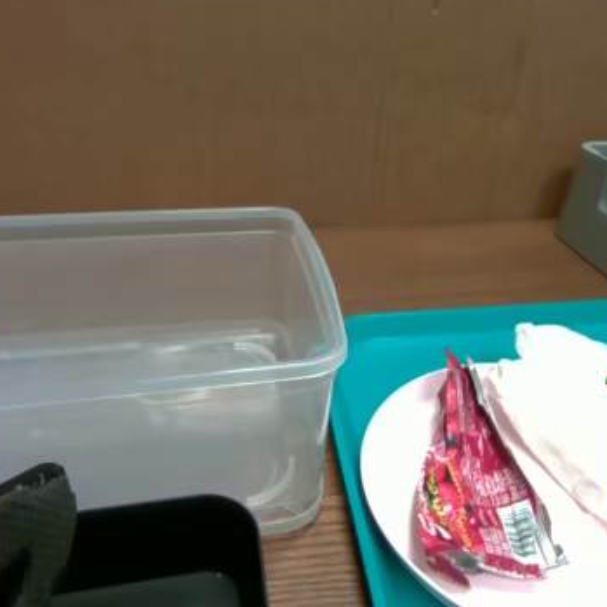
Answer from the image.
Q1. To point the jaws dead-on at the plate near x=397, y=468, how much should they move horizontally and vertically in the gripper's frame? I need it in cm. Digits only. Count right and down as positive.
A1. (2.8, 14.5)

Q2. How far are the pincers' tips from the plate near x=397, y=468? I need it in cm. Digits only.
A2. 21.8

